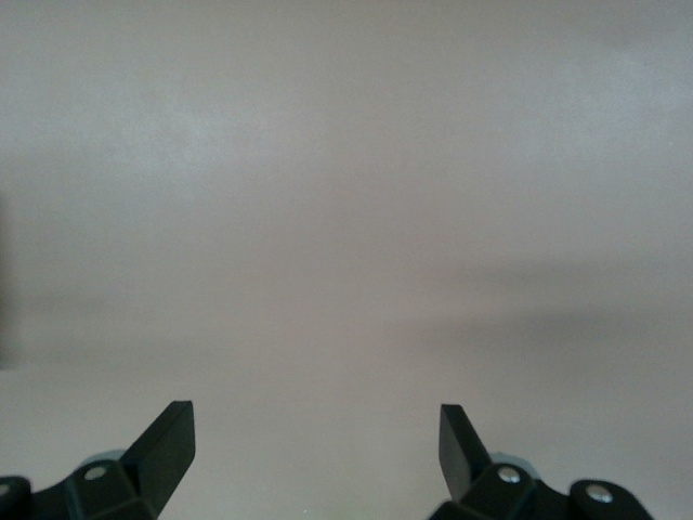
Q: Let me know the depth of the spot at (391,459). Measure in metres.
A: 0.604 metres
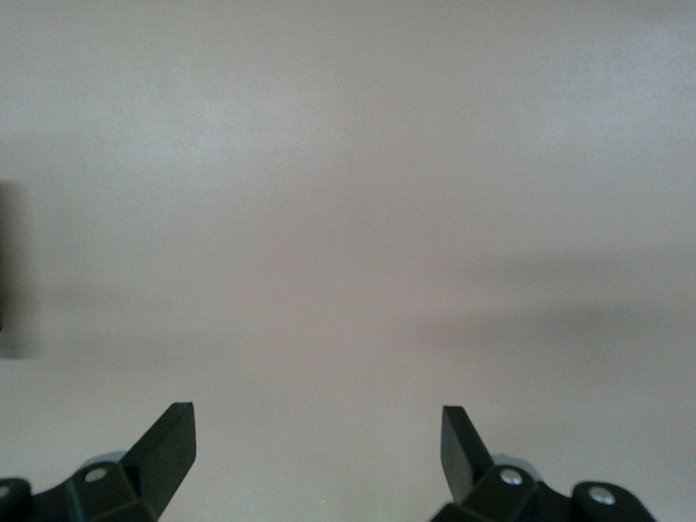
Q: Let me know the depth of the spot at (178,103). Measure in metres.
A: 0.518 metres
